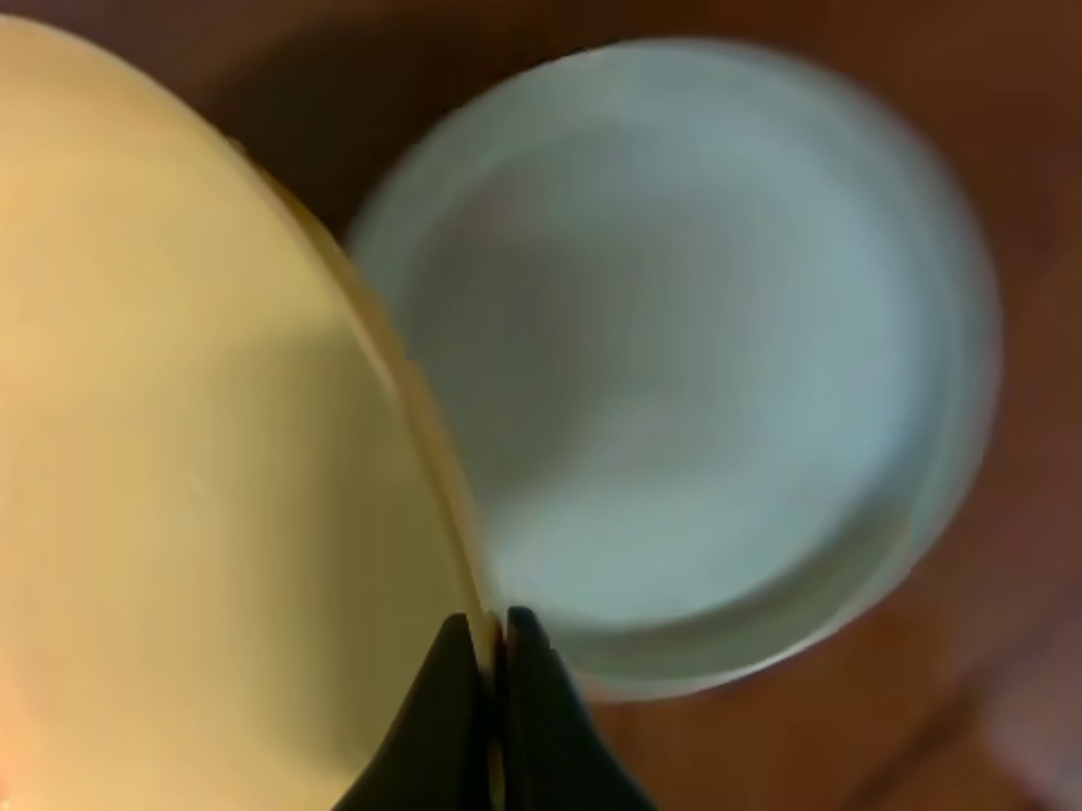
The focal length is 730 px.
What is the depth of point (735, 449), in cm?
20.2
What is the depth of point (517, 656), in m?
0.078
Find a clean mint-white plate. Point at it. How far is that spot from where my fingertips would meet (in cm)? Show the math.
Where the fingertips would meet: at (469, 671), depth ≈ 9.5 cm
Clean mint-white plate: at (704, 363), depth ≈ 20.8 cm
Forward = object depth - fingertip depth = 20.8 - 9.5 = 11.3 cm
Right of the fingertips ≈ 6.7 cm
Down from the fingertips ≈ -4.6 cm
Distance = √(forward² + right² + down²) = √(11.3² + 6.7² + (-4.6)²) = 13.9 cm
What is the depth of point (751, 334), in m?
0.204
